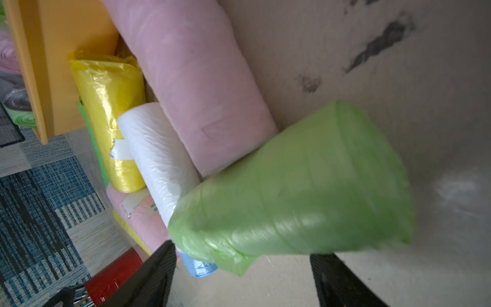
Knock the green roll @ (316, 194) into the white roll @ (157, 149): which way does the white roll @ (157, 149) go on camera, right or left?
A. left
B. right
A.

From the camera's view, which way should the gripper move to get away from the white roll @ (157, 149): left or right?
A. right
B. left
A.

